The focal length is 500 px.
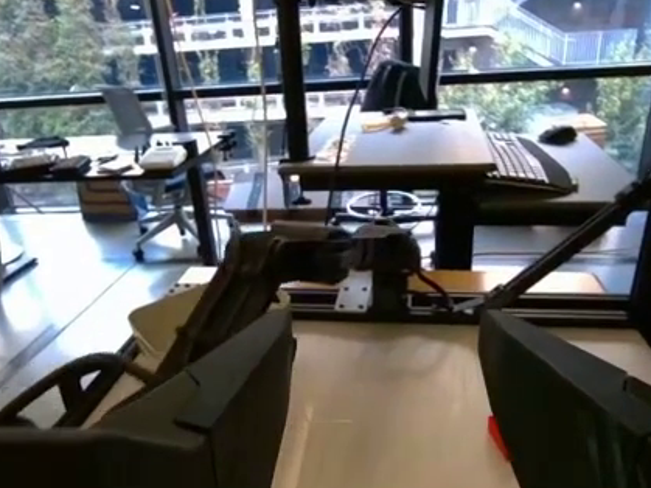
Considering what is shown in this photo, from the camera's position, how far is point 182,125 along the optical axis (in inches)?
143.60

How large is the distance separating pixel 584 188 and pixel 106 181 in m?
1.76

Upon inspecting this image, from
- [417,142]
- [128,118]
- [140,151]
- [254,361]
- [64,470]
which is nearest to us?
[64,470]

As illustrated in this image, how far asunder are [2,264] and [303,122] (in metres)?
2.81

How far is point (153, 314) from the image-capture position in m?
0.69

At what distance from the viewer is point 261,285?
0.40 metres

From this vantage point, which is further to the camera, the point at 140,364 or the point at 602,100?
the point at 602,100

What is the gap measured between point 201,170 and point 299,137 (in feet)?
4.57

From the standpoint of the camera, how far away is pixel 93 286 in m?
2.86

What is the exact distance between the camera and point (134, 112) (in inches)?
113.58

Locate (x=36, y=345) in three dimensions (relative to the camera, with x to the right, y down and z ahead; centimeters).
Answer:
(-135.7, 47.9, 235.2)

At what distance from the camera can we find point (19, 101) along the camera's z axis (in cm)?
371.9

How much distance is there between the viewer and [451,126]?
1334 millimetres

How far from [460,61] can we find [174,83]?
196.6 centimetres

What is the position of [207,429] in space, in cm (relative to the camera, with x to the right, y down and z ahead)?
(-1.4, 2.3, 6.1)

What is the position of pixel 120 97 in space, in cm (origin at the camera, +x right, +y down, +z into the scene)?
(-117.3, -84.0, 288.6)

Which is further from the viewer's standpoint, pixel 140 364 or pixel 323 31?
pixel 323 31

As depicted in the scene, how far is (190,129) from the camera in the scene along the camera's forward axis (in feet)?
12.00

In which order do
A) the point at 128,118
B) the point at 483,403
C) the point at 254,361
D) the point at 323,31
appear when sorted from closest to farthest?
the point at 254,361 < the point at 483,403 < the point at 128,118 < the point at 323,31

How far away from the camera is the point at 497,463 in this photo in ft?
1.68

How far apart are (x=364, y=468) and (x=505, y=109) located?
3320mm

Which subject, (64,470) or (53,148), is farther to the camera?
(53,148)

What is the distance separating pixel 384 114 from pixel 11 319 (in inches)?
88.22
